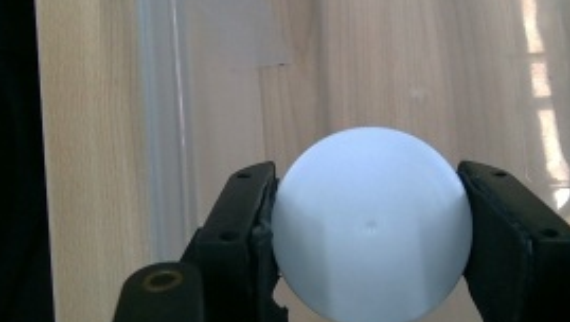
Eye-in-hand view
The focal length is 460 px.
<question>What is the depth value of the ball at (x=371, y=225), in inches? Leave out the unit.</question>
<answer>3.3</answer>
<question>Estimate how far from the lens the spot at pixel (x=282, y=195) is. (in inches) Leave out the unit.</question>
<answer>3.5</answer>
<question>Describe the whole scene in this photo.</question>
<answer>A black gripper holds a smooth, pale object between its two jaws. Below it is a light wood-grain surface, partly covered by something clear and shiny. Bright reflections show on the right, and the far left edge of the view is dark.</answer>
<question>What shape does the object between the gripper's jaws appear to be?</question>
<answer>It appears round.</answer>
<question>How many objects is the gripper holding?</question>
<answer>Just one.</answer>
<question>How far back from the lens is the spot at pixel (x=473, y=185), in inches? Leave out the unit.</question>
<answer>3.4</answer>
